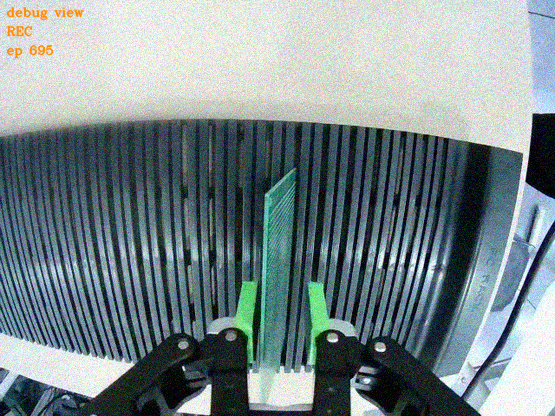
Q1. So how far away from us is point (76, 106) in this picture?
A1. 169mm

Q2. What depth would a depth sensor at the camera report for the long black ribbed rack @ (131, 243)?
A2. 178mm

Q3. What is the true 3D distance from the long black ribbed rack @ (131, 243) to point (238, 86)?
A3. 117mm

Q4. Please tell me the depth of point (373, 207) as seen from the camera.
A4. 182mm

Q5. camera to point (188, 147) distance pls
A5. 163mm

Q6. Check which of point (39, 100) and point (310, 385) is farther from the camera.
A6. Point (310, 385)

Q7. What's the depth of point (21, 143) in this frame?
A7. 152mm

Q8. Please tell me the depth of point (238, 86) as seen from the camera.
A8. 176mm

